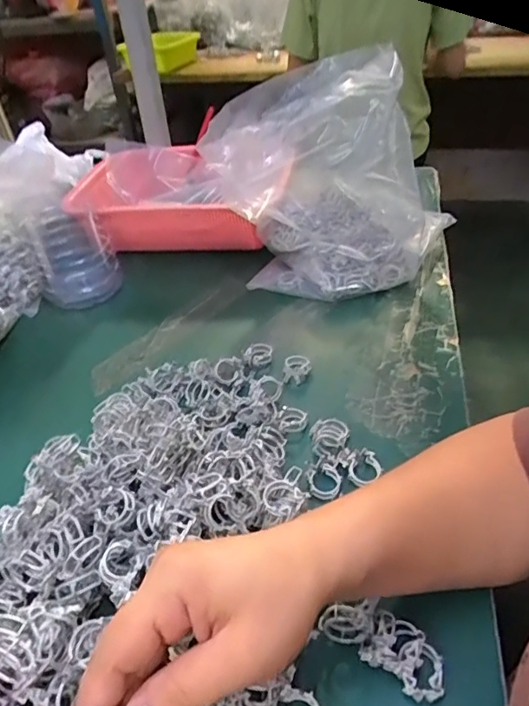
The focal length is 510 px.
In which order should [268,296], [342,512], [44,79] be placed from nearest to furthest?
[342,512], [268,296], [44,79]

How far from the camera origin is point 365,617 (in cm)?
30.2

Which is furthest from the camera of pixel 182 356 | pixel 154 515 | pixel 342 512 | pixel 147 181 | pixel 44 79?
pixel 44 79

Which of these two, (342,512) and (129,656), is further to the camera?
(342,512)

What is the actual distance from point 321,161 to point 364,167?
0.154ft

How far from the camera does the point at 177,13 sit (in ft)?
5.076

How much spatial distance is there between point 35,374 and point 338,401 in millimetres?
313

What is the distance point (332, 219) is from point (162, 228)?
22.1 centimetres

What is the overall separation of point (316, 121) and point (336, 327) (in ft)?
0.681

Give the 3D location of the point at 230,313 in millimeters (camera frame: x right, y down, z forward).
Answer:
(-39, -45, 588)

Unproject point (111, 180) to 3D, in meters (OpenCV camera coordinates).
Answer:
(-0.223, -0.251, 0.746)

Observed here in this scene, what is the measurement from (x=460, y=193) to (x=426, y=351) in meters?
1.817

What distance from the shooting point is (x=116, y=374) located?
0.516 metres

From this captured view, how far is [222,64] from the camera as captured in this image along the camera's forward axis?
1434 mm

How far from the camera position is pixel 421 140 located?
1345mm

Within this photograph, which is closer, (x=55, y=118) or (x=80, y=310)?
(x=80, y=310)

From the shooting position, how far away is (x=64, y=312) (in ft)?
2.044

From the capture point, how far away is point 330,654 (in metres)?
0.307

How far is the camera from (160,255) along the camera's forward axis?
69.5cm

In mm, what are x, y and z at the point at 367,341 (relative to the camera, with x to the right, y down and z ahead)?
(105, -12, 525)

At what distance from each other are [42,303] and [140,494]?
1.222 feet

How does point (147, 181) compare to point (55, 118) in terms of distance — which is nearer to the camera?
point (147, 181)

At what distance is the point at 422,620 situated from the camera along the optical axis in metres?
0.314
